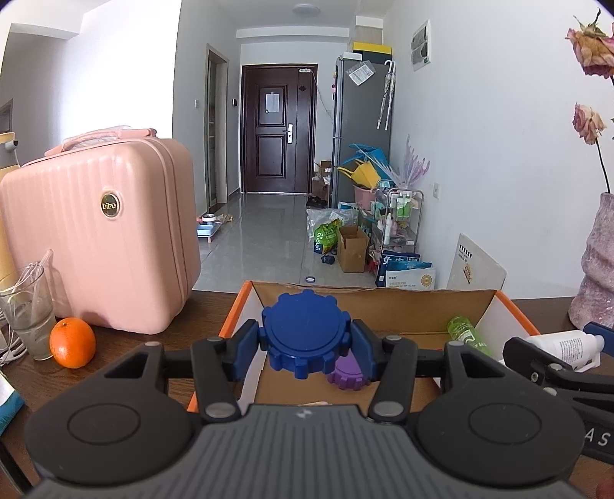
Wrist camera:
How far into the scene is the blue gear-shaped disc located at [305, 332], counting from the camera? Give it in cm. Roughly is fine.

Maybe 14 cm.

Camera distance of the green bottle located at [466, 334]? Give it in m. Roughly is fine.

Its depth is about 0.30 m.

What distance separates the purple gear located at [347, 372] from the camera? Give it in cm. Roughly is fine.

About 27 cm.

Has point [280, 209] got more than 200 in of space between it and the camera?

No

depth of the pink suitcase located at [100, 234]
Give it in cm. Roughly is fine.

It's about 25 cm away.

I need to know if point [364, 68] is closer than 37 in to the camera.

No

